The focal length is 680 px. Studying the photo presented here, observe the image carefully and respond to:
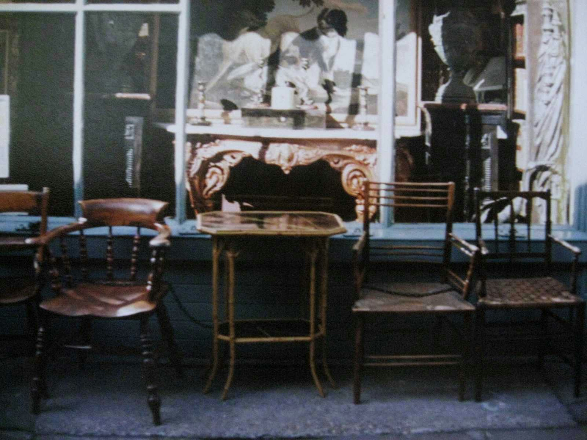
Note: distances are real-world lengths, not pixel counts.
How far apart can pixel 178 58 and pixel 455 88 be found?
1.77m

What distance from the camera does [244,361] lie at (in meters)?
4.22

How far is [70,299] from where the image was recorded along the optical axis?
3480mm

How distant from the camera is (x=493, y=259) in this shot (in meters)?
4.14

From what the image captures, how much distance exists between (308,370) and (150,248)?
1234 mm

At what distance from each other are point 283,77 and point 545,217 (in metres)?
2.11

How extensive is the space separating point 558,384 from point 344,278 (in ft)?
4.53

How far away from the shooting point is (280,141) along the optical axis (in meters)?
4.43

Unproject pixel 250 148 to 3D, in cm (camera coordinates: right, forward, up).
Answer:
(-28, 442, 47)

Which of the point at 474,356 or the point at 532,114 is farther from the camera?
the point at 532,114

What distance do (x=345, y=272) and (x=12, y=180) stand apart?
2150 mm

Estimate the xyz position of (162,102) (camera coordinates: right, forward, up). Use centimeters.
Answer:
(-82, 427, 74)

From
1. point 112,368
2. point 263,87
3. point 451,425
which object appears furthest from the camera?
point 263,87

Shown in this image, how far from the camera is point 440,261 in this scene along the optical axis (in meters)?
4.12

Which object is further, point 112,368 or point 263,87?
point 263,87

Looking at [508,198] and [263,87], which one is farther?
[263,87]

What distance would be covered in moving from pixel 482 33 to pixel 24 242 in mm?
3041

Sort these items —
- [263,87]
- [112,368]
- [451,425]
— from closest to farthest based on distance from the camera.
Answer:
[451,425], [112,368], [263,87]

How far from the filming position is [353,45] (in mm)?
4980

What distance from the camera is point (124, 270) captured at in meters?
4.16

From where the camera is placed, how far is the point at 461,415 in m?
3.54

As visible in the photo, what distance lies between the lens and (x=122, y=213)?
12.7 feet

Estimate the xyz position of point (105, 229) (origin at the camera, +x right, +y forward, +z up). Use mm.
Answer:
(-1159, 4191, -56)
